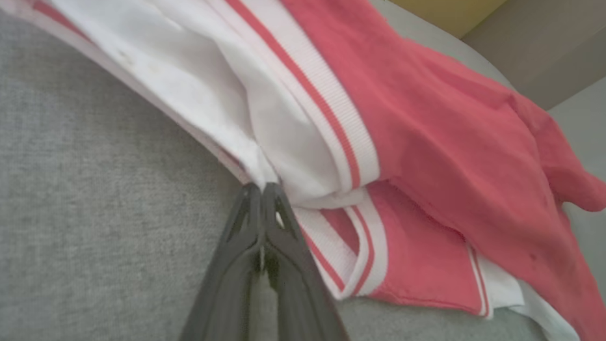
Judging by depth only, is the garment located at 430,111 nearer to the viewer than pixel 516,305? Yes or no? Yes
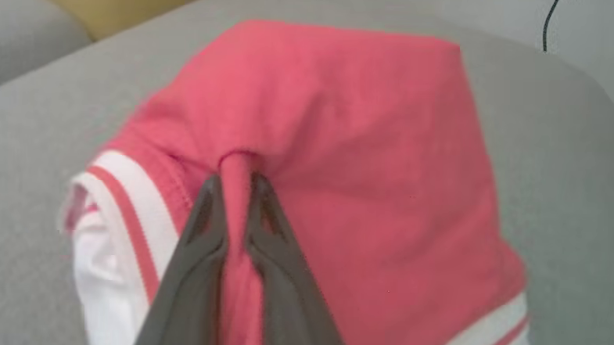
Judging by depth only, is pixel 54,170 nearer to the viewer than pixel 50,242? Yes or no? No
